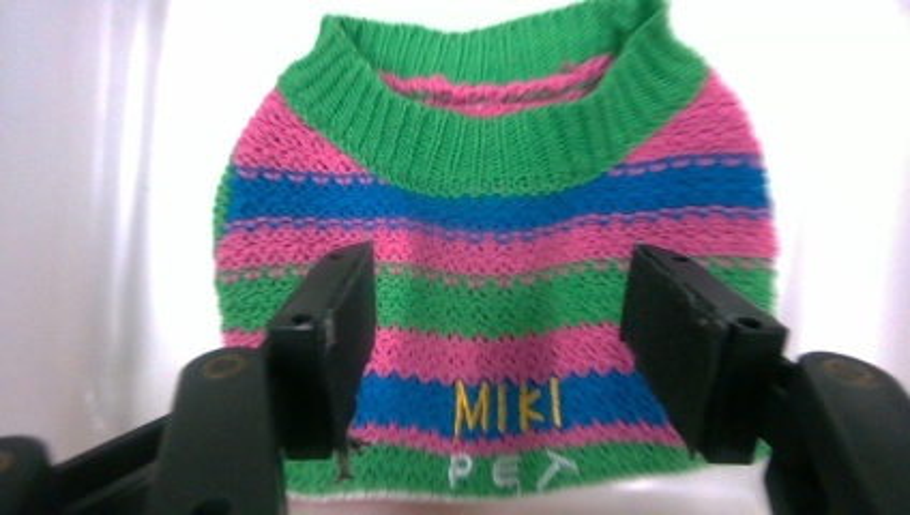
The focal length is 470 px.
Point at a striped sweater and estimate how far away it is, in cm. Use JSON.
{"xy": [509, 146], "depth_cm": 13.6}
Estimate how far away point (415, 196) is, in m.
0.14
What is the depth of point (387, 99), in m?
0.14
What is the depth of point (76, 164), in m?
0.14
